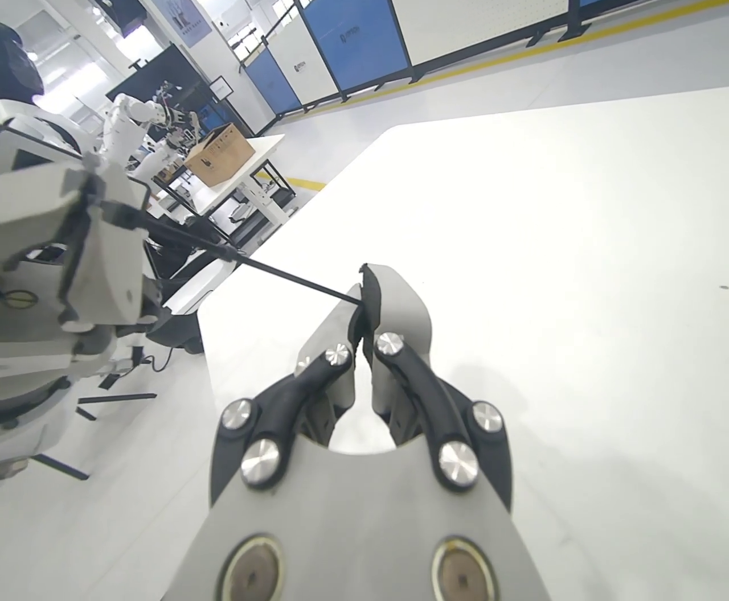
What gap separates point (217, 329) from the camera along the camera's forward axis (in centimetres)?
41.4

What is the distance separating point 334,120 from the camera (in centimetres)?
291.2

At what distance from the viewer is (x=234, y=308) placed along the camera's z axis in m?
0.433

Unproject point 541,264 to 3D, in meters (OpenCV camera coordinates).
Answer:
(0.153, -0.020, 0.229)

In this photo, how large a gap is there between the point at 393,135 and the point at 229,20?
5018 millimetres

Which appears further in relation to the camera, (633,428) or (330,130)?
(330,130)

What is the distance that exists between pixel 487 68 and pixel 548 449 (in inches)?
102.39

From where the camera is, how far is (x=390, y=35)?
2309mm

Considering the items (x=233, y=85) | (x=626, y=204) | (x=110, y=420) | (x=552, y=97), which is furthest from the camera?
(x=233, y=85)

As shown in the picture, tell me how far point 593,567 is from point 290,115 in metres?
5.067

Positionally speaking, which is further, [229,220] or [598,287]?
[229,220]

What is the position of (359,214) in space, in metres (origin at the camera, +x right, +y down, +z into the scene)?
(-0.014, -0.121, 0.426)

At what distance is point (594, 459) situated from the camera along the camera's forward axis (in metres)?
0.146

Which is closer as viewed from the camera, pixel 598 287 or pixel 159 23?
pixel 598 287

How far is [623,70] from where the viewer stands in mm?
1276

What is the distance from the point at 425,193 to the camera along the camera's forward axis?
14.69 inches

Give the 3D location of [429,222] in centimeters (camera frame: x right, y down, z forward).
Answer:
(7.8, -8.3, 33.2)

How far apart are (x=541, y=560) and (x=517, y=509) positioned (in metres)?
0.021

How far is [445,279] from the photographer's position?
0.268 metres

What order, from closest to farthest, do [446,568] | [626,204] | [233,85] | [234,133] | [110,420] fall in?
1. [446,568]
2. [626,204]
3. [234,133]
4. [110,420]
5. [233,85]

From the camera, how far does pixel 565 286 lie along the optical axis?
0.208 m

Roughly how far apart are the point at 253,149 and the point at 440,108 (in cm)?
144.5

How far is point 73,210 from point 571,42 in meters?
2.551
